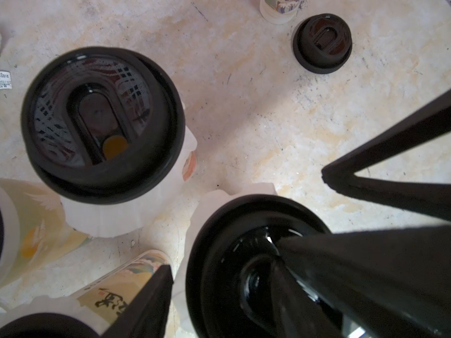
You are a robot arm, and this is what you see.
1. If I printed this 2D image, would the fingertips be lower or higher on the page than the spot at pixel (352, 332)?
The fingertips are higher in the 2D image.
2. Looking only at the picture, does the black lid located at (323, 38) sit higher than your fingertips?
Yes.
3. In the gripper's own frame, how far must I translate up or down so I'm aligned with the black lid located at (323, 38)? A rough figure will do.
Move the gripper 5 inches up.
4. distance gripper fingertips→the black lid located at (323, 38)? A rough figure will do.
13 inches in a straight line.
